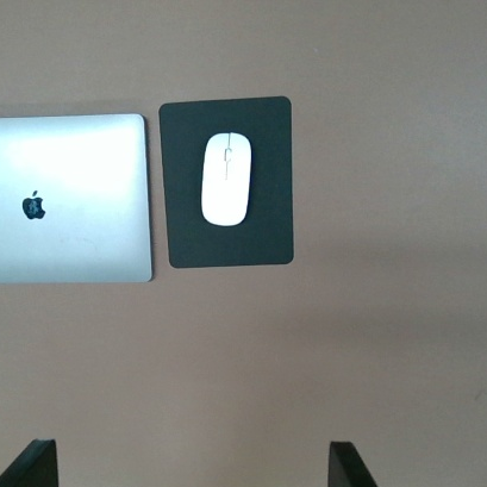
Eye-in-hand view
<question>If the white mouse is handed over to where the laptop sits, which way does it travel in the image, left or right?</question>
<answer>left</answer>
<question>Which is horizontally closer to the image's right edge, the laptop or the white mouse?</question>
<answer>the white mouse</answer>
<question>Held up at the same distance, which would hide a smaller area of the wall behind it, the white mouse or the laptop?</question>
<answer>the white mouse</answer>
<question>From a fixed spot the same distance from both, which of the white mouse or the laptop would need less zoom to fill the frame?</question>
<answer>the laptop</answer>
